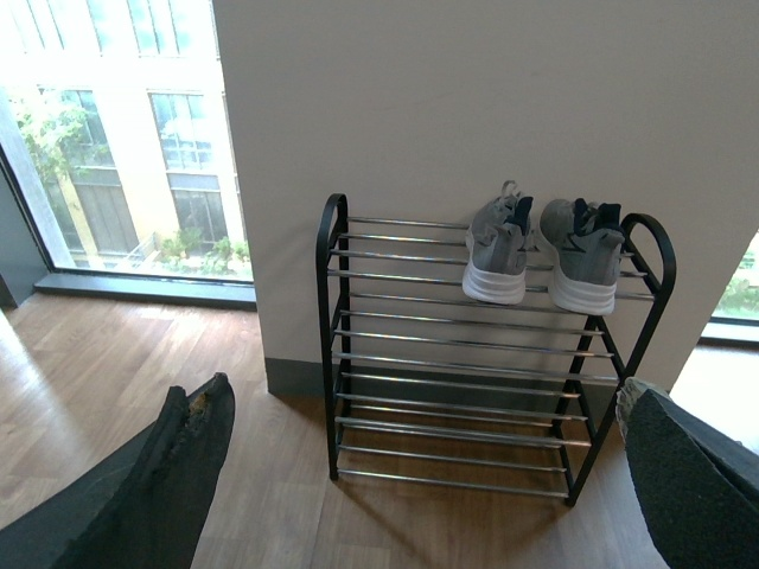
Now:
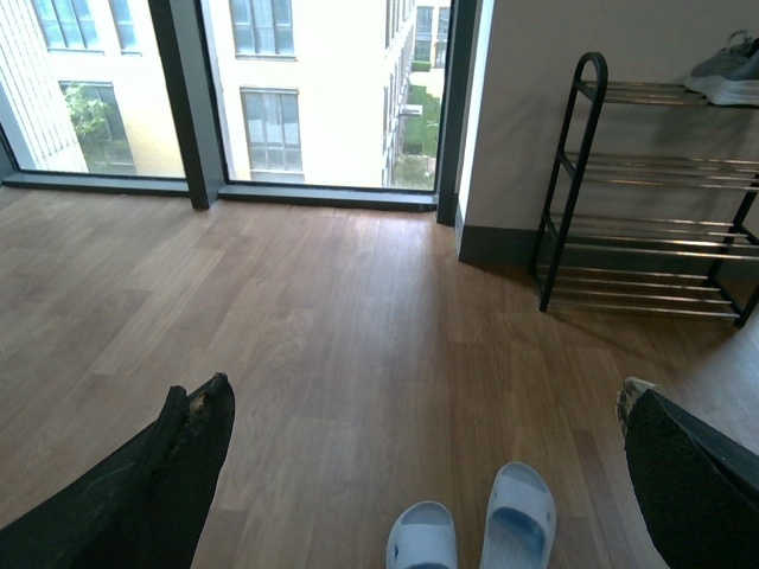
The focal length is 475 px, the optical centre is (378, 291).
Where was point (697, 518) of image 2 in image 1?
on the gripper
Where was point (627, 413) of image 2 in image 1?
on the gripper
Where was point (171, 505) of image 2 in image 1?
on the gripper
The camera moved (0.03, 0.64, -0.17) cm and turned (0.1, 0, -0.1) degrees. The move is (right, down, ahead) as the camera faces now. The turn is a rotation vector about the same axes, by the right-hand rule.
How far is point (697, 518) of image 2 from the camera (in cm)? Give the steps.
In image 1: it moves with the camera, so can't triangulate
Estimated depth ≈ 7.7 cm
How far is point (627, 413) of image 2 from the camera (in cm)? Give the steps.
In image 1: it moves with the camera, so can't triangulate
Estimated depth ≈ 9.5 cm
